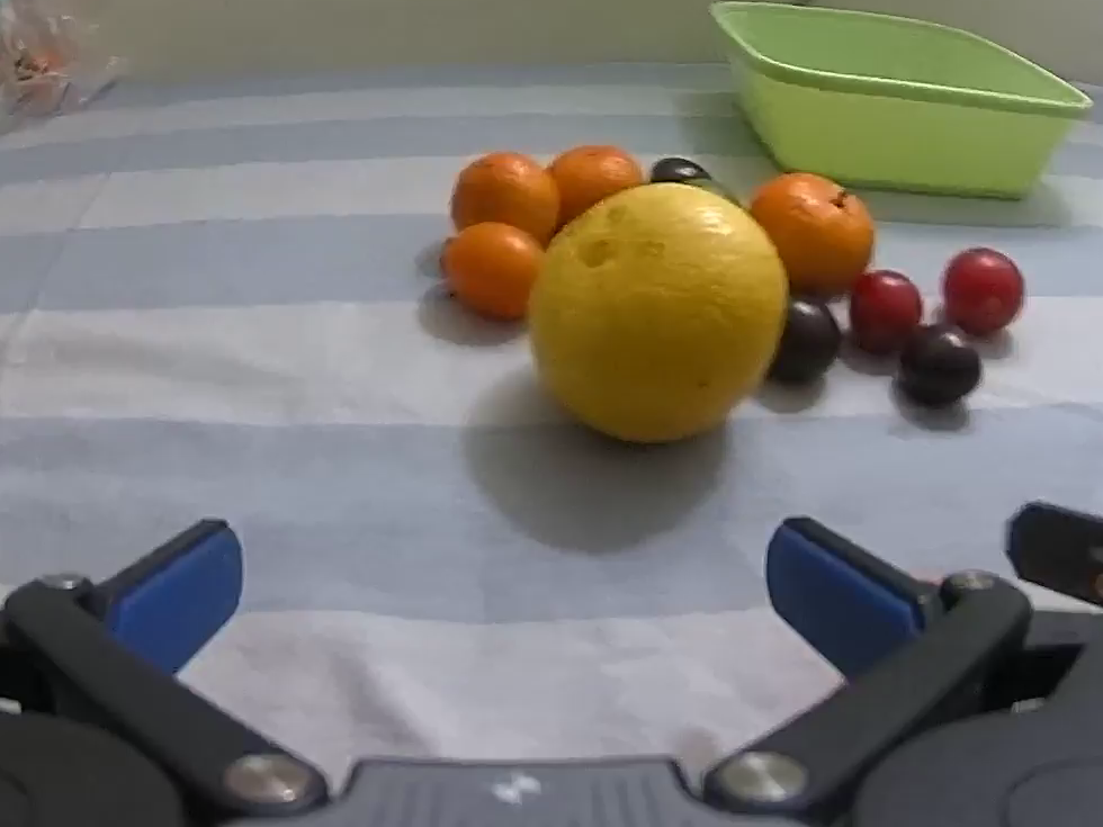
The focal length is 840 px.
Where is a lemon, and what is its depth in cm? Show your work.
Position in the image: (661, 294)
Endpoints: (614, 435), (699, 188)
Apparent size = sqrt((699 - 614)^2 + (435 - 188)^2) = 261 px
Actual size ≈ 6.4 cm
Distance = focal length * actual size / apparent size = 840 * 6.4 / 261 = 20.6 cm
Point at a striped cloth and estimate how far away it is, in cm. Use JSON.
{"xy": [142, 314], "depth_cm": 27.1}
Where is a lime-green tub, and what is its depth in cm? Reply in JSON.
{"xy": [848, 96], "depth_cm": 31.1}
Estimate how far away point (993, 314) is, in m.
0.245
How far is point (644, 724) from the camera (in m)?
0.154
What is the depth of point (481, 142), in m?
0.391
